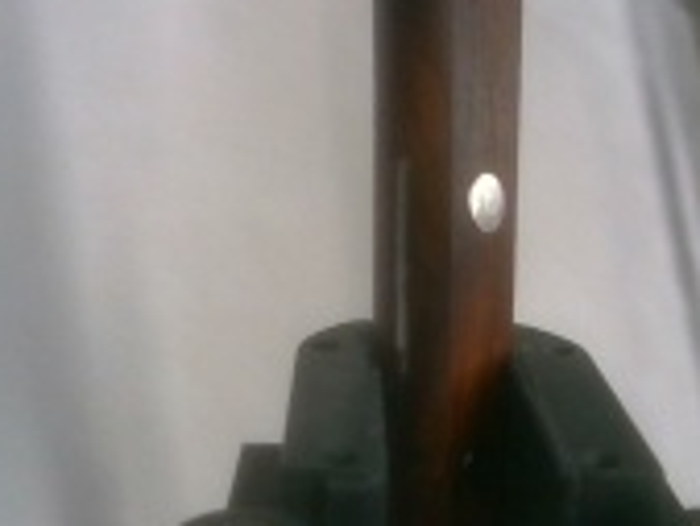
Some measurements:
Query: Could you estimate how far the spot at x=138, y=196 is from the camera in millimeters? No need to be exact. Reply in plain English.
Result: Depth: 155 mm.
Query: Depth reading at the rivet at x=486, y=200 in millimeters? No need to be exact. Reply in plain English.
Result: Approximately 85 mm.
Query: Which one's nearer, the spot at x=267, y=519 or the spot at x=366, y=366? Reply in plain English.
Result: I'd say the spot at x=267, y=519.
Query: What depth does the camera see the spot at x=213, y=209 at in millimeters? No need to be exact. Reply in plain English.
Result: I'd say 163 mm.
